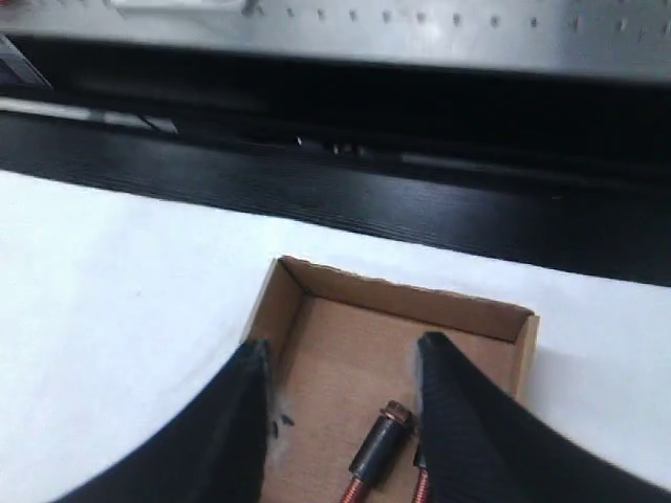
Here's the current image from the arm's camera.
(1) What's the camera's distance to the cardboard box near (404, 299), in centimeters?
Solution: 23.5 centimeters
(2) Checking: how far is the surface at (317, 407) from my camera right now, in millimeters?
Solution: 252 millimeters
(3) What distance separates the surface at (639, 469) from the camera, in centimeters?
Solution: 22.2 centimeters
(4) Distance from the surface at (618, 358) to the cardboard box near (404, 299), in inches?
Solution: 4.1 inches
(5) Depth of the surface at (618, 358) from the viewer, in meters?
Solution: 0.239 meters
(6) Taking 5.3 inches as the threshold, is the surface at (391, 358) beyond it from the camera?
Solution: Yes
